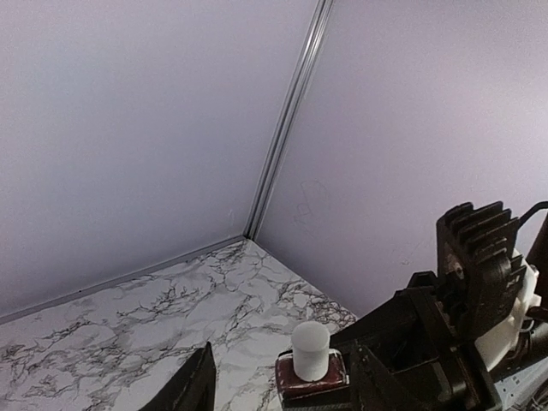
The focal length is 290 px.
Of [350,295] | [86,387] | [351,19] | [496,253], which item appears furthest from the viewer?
[350,295]

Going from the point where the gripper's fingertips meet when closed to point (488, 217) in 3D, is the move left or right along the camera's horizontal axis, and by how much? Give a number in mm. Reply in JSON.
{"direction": "right", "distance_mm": 71}

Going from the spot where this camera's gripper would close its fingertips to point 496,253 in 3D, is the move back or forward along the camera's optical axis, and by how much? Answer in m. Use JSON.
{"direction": "back", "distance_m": 0.017}

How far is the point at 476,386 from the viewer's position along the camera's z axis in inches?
4.04

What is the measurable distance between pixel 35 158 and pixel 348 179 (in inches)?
26.35

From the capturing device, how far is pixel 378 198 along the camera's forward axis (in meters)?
0.67

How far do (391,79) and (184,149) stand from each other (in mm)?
497

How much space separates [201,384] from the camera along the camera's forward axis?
0.08 meters

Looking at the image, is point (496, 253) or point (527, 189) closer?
point (496, 253)

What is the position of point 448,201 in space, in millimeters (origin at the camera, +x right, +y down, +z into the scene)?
(376, -21, 569)

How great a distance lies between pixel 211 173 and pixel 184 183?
0.08 meters

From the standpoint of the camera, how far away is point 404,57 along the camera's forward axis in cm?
56.4

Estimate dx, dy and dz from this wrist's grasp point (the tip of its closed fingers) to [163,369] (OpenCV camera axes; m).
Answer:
(-0.202, 0.220, 0.329)

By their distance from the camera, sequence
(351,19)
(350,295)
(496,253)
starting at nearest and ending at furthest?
1. (496,253)
2. (351,19)
3. (350,295)

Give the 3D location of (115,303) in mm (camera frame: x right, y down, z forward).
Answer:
(-334, 188, 504)

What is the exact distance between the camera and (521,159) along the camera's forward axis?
17.80 inches

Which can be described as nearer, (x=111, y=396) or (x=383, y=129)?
(x=111, y=396)

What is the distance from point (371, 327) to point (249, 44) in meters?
0.61

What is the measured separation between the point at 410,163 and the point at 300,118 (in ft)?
1.06

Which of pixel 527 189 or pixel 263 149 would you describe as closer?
pixel 527 189

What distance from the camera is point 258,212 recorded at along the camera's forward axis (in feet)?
2.92

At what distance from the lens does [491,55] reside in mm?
442

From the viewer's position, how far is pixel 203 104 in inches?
21.94

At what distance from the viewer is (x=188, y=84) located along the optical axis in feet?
1.66

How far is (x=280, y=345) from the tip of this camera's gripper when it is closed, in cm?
51.2

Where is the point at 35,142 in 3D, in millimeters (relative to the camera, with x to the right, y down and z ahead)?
(-375, -106, 327)

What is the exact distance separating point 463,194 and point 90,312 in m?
0.81
